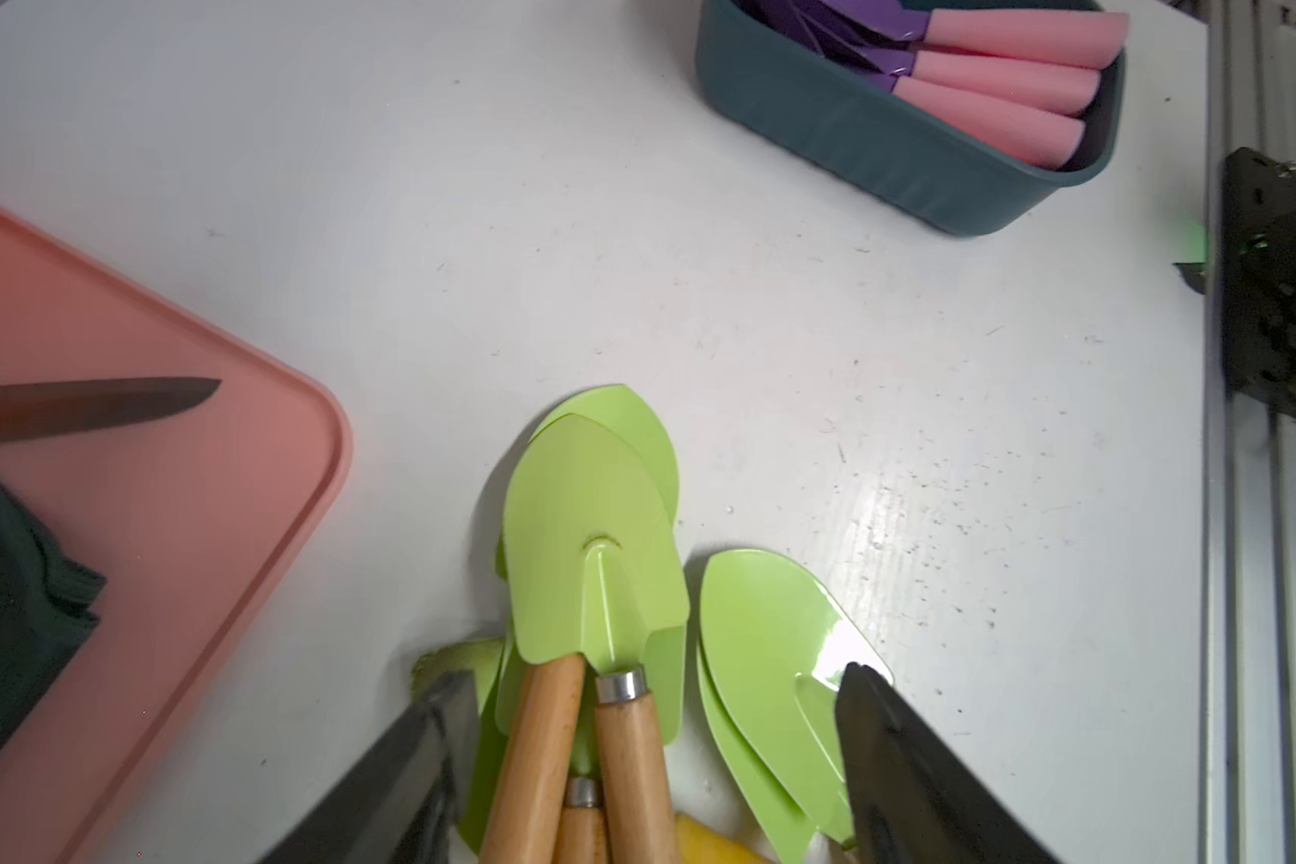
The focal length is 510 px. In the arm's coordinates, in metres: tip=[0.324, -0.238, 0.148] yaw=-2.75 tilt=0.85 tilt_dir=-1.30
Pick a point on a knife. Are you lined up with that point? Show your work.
Knife: at (143, 400)
Where the gripper would land if lowered vertically: (619, 650)
Offset right in the image ≈ -0.203 m
Offset up in the image ≈ 0.092 m
Image right, in the arm's axes = (cos(yaw), sin(yaw)) = (cos(-2.75), sin(-2.75)) = (-0.924, -0.382)
Image up, in the arm's axes = (-sin(yaw), cos(yaw)) = (0.382, -0.924)
Move = offset right · image right + offset up · image up = -0.203 · (-0.924, -0.382) + 0.092 · (0.382, -0.924) = (0.223, -0.007) m
New position = tip + move = (0.324, -0.238) + (0.223, -0.007) = (0.547, -0.245) m
Distance to move = √(0.223² + (-0.007)²) = 0.223 m
Lined up (within 0.02 m)? 0.223 ≥ 0.02, so no
